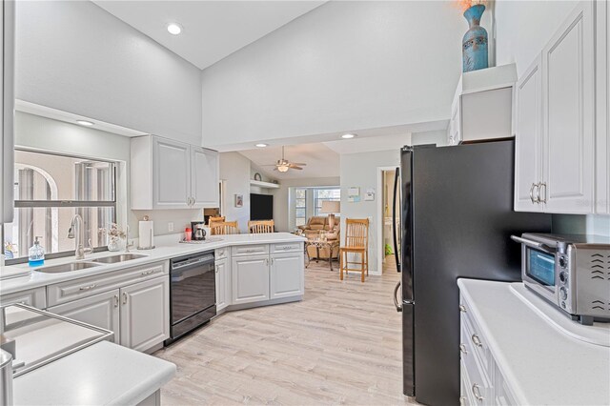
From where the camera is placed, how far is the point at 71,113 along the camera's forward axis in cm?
248

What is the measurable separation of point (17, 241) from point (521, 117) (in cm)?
369

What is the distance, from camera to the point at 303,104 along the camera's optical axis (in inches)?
130

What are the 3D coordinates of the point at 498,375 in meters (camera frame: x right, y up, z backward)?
(0.69, -0.61, -1.05)

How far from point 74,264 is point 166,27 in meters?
2.47

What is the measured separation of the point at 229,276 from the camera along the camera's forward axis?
144 inches

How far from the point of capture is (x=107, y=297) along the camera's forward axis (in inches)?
90.3

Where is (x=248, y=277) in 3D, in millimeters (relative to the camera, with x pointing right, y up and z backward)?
(-718, -947, -3732)

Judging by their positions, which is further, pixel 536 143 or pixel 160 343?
pixel 160 343

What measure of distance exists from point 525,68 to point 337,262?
566cm

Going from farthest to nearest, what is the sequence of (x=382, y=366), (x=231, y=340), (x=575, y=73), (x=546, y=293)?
1. (x=231, y=340)
2. (x=382, y=366)
3. (x=546, y=293)
4. (x=575, y=73)

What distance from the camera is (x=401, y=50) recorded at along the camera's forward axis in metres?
2.86

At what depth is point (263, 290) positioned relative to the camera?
381cm

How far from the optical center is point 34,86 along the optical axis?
2.23m

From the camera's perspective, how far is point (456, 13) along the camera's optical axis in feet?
8.74

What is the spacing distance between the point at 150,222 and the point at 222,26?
2.28 m

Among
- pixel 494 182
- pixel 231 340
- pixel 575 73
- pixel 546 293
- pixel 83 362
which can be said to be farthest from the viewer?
pixel 231 340

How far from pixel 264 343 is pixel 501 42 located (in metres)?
3.30

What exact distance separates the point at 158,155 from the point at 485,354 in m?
3.31

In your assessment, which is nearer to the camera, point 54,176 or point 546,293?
point 546,293

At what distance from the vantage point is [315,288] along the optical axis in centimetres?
482

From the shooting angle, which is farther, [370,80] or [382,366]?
[370,80]

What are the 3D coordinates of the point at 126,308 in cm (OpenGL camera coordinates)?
(-148, -87, -244)
